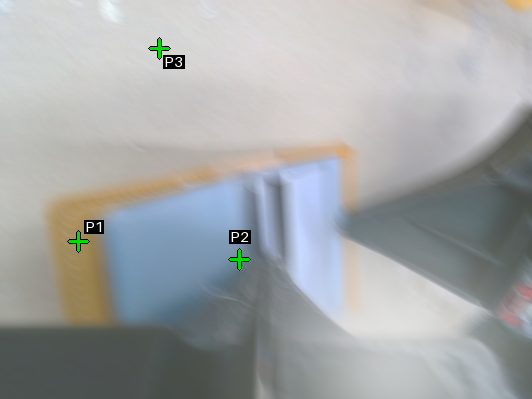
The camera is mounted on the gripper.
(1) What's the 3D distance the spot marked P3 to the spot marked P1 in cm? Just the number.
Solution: 7.5
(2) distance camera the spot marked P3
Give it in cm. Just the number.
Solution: 13.5
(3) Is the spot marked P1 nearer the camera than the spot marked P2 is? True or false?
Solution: True
